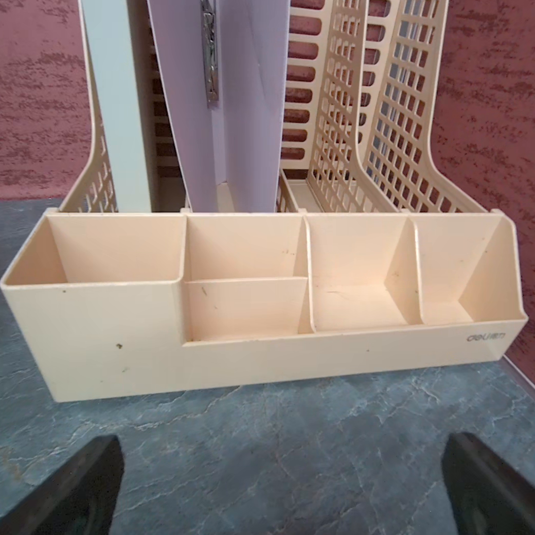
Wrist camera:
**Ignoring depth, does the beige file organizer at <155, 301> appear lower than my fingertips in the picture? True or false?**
False.

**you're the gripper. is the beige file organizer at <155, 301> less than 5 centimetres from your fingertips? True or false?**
False.

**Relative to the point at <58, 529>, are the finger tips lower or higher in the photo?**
Higher.

